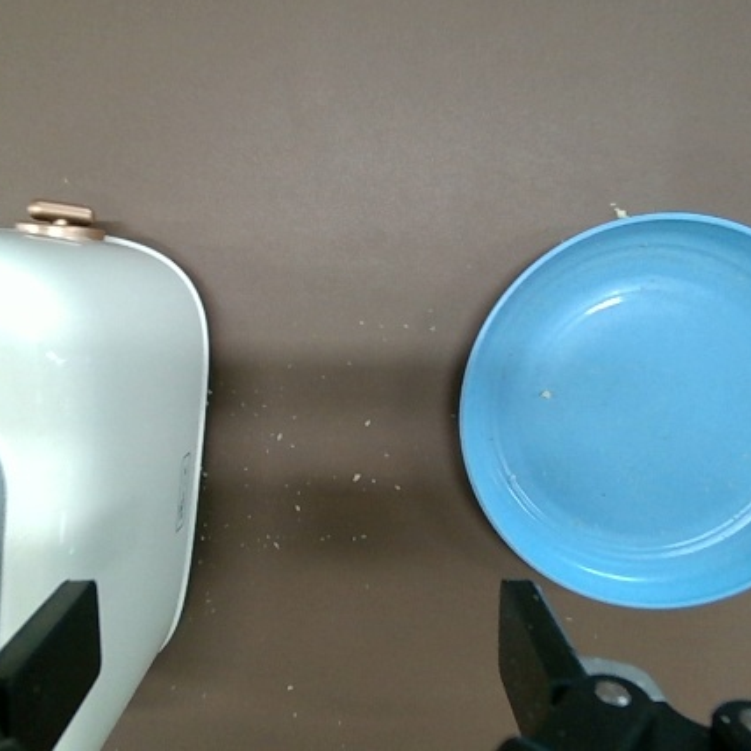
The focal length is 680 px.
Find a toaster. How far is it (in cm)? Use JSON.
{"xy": [0, 381], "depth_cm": 20.3}
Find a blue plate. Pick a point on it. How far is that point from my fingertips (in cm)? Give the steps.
Where the fingertips would meet: pixel (301, 594), depth ~ 16.4 cm
Blue plate: pixel (664, 404), depth ~ 35.1 cm
Forward = object depth - fingertip depth = 35.1 - 16.4 = 18.7 cm
Right of the fingertips ~ 17.6 cm
Down from the fingertips ~ -2.8 cm
Total distance = sqrt(forward**2 + right**2 + down**2) = sqrt(18.7**2 + 17.6**2 + (-2.8)**2) = 25.8 cm
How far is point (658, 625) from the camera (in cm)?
37.0
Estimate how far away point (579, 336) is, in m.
0.35
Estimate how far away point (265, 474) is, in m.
0.37
